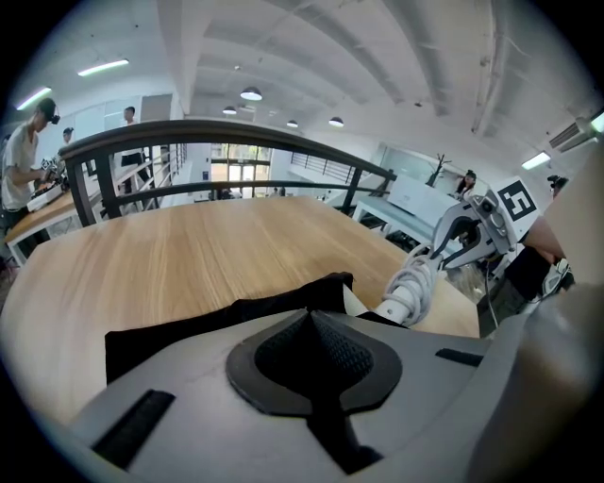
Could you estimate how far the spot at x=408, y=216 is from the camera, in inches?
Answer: The depth is 36.8 inches.
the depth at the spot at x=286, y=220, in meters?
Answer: About 0.419 meters from the camera.
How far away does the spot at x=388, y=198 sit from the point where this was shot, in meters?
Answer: Looks like 1.098 meters.
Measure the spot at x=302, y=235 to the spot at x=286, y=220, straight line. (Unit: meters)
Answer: Best guess: 0.084 meters.
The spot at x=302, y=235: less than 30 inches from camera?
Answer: Yes.
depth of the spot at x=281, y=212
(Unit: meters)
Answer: Close to 0.457 meters.
